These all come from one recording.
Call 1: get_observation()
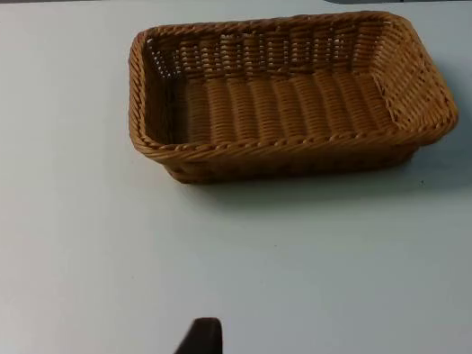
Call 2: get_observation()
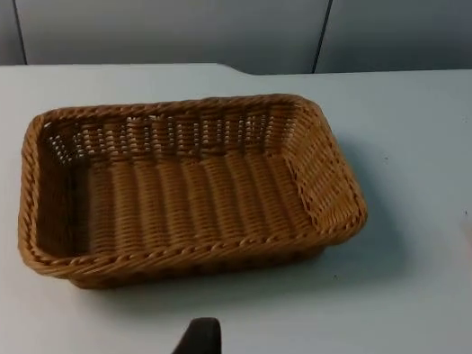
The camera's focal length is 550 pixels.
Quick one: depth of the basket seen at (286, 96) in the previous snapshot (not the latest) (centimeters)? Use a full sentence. The basket seen at (286, 96) in the previous snapshot (not the latest) is at a depth of 60.4 centimetres.
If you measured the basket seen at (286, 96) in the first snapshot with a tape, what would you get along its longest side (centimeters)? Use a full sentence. Measured along its longest side, the basket seen at (286, 96) in the first snapshot is about 29.7 centimetres.
